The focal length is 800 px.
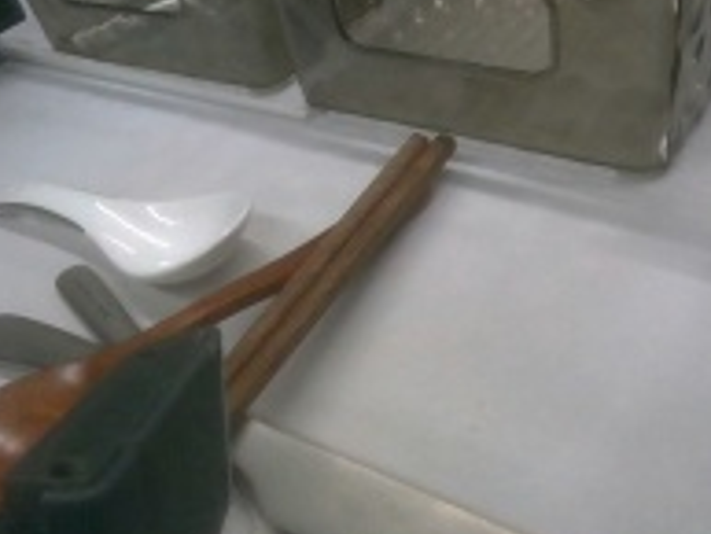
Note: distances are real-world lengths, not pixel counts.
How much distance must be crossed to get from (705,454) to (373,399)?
84 mm

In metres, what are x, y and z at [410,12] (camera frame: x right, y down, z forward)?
(0.019, -0.083, 0.268)

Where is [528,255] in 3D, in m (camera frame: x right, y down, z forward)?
(0.053, -0.003, 0.240)

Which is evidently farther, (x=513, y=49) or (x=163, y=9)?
(x=163, y=9)

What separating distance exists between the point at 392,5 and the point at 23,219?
0.161 m

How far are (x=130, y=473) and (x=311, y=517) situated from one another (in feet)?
0.358

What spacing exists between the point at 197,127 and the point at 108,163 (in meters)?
0.038

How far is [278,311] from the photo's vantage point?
0.221 meters

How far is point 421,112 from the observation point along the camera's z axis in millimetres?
293

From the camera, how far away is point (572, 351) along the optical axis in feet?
0.686

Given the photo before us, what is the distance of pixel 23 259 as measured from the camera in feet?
0.970

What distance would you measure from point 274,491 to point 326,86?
0.180m

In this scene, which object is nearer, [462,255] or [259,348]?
[259,348]

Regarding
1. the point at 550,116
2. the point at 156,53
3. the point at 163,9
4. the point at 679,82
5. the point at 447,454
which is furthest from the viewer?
the point at 156,53

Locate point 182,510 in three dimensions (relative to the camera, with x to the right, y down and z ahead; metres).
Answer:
(-0.018, 0.025, 0.083)

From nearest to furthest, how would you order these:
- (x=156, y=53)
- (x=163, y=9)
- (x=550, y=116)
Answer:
(x=550, y=116) < (x=163, y=9) < (x=156, y=53)

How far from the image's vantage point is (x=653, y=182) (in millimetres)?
252

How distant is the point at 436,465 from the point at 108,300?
0.127m

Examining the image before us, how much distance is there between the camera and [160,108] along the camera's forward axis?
1.176ft

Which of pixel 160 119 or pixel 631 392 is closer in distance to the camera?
pixel 631 392

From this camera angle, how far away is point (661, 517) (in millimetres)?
169

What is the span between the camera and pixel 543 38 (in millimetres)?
243

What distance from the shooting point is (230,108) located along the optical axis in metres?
0.345
